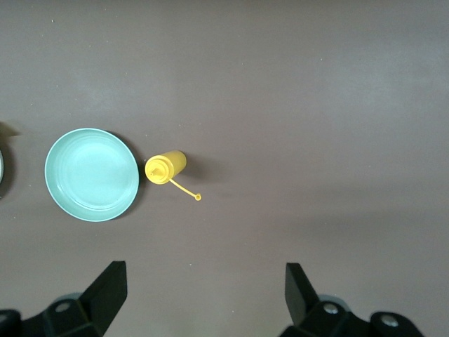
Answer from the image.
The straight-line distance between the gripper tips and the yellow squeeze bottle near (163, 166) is 29.6 centimetres.
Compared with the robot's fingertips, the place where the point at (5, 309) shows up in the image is lower.
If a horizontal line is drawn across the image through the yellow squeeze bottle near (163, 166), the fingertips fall below it.
